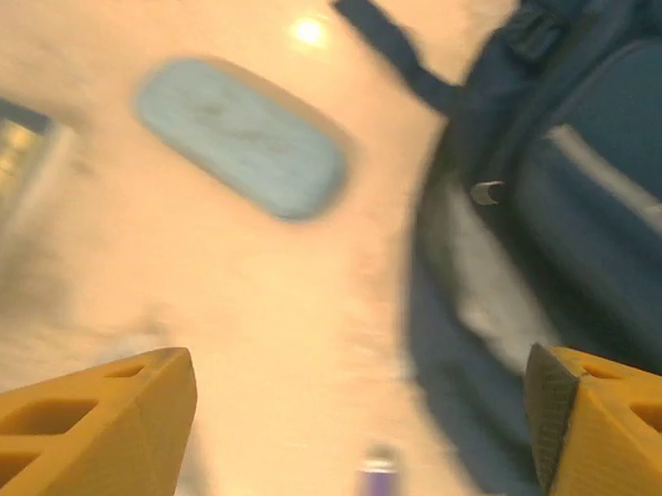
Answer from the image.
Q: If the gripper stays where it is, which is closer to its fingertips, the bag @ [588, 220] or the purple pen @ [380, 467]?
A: bag
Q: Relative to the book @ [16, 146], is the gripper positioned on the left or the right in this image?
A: right
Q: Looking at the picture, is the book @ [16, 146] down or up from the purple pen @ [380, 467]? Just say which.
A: up
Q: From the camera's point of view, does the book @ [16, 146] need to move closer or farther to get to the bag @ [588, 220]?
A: closer
